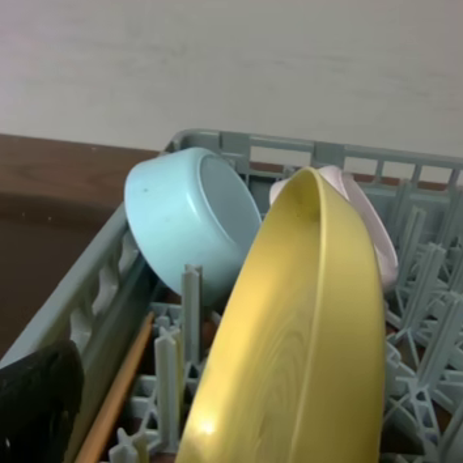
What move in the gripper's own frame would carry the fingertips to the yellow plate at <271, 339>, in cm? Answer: 0.8 left, 6.2 down and 8.9 forward
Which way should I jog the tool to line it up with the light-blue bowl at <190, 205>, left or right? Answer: left
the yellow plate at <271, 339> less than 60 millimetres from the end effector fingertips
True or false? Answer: false
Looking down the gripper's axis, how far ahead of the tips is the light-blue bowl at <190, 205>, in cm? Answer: 17.8
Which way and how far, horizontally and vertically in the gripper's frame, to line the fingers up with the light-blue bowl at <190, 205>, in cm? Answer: 6.2 left and 2.9 down
